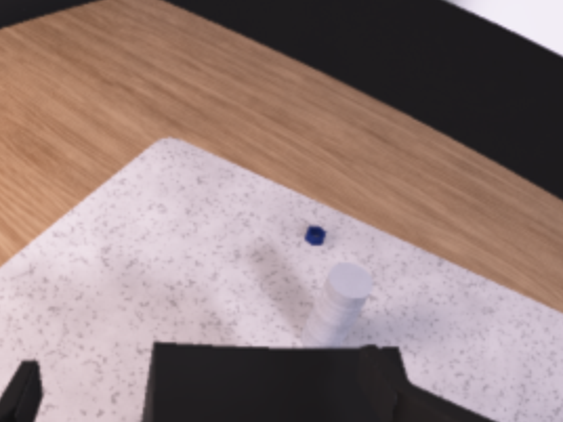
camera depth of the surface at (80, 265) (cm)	30.8
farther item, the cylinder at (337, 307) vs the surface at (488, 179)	surface at (488, 179)
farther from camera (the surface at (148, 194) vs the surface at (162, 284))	surface at (148, 194)
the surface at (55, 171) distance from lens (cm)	36.4
